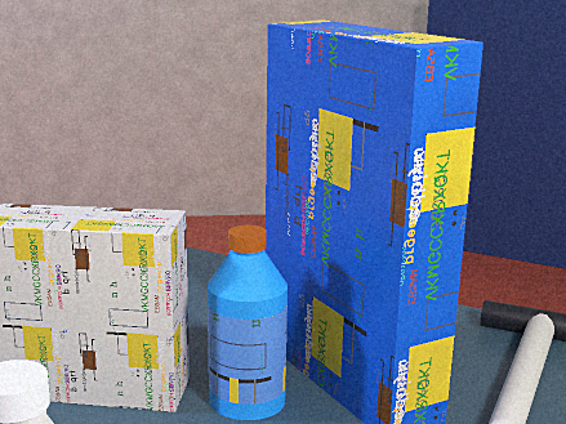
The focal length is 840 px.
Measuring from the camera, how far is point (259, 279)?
65.4cm

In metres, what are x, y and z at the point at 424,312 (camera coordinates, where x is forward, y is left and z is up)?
(0.634, -0.104, -0.075)

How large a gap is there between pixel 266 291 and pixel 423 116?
7.07 inches

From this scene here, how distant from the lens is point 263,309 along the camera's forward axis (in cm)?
65.3

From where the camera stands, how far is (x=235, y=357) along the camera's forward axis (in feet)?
2.176

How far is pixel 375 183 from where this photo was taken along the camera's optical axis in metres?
0.622

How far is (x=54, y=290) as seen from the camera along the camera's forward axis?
66.1 centimetres

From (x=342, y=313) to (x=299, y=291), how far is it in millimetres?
65

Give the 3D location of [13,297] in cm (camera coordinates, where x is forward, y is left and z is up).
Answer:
(66.6, 22.0, -6.9)

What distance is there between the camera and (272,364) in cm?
67.3

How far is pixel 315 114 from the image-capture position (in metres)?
0.678

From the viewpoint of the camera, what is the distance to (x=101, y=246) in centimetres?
64.6

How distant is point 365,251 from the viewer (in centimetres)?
64.5

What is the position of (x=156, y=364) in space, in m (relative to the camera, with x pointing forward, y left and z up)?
(0.673, 0.102, -0.124)
